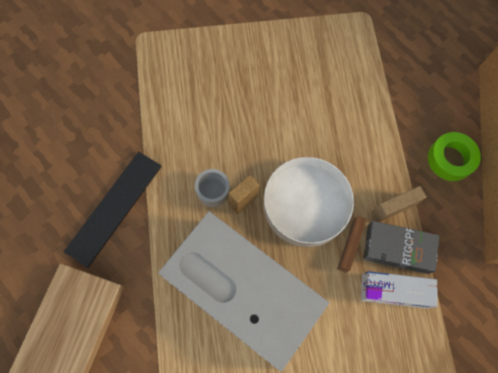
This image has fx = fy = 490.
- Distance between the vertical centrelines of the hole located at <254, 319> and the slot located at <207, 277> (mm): 62 millimeters
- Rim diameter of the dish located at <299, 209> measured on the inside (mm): 99 millimeters
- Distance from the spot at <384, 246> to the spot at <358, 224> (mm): 37 millimeters
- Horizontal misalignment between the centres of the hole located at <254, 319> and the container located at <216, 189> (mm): 155 millimeters
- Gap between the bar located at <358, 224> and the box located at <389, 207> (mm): 15 millimeters
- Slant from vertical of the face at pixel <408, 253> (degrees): 90°
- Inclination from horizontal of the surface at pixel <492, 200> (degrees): 90°
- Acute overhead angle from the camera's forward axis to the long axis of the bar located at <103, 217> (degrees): 27°
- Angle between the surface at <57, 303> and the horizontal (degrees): 0°
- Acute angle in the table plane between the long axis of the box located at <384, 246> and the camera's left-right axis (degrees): 12°
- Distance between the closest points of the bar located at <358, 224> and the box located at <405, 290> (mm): 17 millimeters
